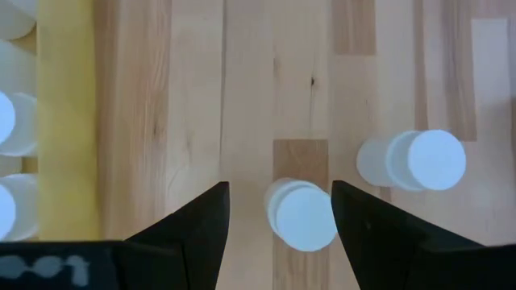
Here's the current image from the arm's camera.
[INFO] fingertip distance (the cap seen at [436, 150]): 100 millimetres
